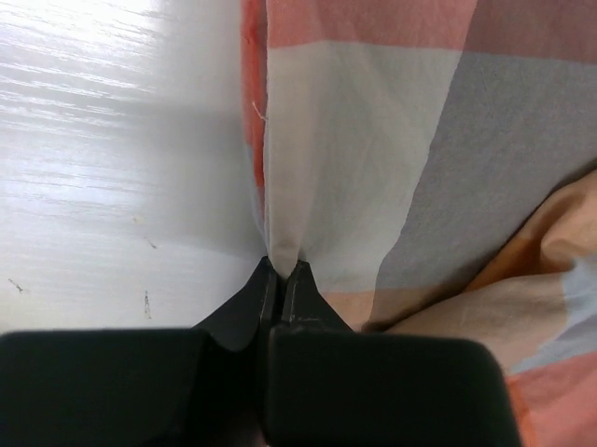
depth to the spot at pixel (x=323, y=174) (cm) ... 12.8
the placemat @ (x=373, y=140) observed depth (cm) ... 12.6
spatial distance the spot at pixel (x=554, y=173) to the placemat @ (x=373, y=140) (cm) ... 8.3
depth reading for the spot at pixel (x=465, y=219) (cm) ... 15.3
